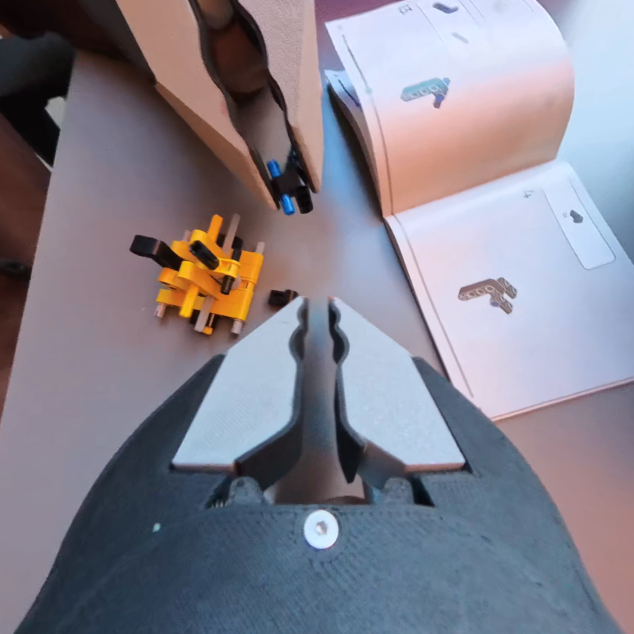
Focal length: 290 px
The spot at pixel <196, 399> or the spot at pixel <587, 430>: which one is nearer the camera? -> The spot at pixel <196, 399>.
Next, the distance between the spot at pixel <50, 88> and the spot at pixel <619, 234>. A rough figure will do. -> 54 centimeters.
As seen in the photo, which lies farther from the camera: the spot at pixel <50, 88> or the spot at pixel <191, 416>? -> The spot at pixel <50, 88>.
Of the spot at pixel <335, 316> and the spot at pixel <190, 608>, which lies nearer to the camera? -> The spot at pixel <190, 608>.
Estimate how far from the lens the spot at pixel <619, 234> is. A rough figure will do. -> 15 centimeters.
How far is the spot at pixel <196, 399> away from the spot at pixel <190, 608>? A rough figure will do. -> 5 centimeters.
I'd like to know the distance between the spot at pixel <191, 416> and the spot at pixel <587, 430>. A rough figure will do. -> 17 centimeters.
